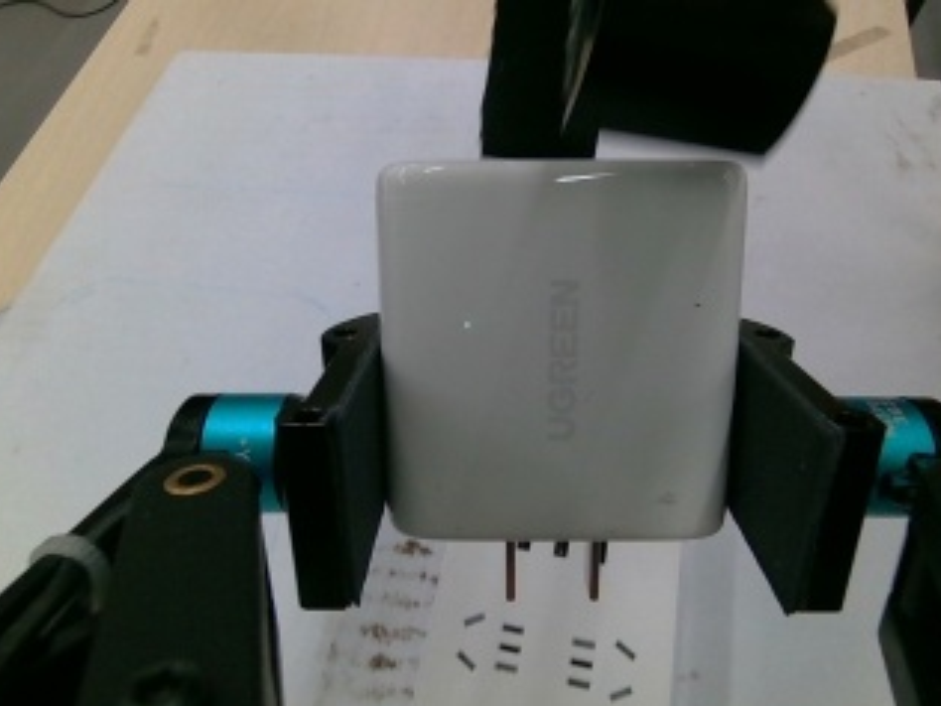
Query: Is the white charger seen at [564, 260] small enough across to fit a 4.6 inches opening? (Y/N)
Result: Y
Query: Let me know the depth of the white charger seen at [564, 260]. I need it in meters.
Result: Along the camera's viewing axis, the white charger seen at [564, 260] is 0.085 meters out.
